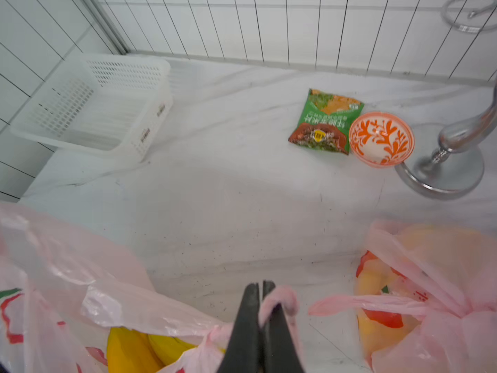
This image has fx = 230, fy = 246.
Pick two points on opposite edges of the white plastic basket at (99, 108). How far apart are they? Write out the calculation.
True size ≈ 33.4 cm
Opposite edges: (39, 91), (167, 113)
Size in pixels = √((167 − 39)² + (113 − 91)²) = 130 px
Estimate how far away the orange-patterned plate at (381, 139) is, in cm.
43.5
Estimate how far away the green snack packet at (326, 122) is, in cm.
50.1
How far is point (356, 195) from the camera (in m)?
0.458
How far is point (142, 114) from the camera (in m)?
0.514
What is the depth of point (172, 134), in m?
0.603
